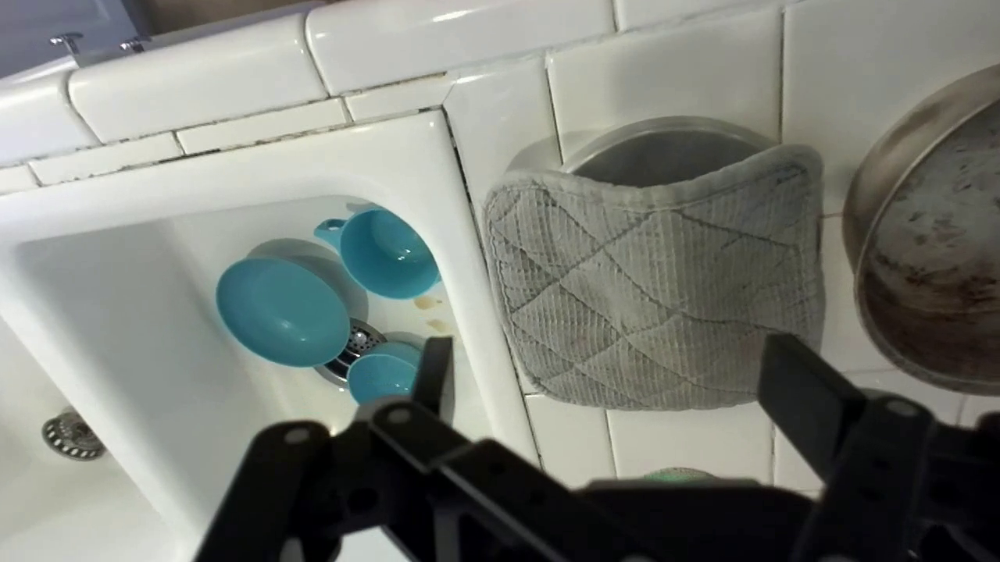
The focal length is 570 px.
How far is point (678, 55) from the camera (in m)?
0.274
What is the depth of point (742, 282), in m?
0.278
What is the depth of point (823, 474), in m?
0.132
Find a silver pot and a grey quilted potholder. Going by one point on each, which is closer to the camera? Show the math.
Silver pot: at (922, 208), depth ≈ 29.1 cm
Grey quilted potholder: at (651, 278), depth ≈ 26.1 cm
Depths: 26.1 < 29.1
Answer: grey quilted potholder
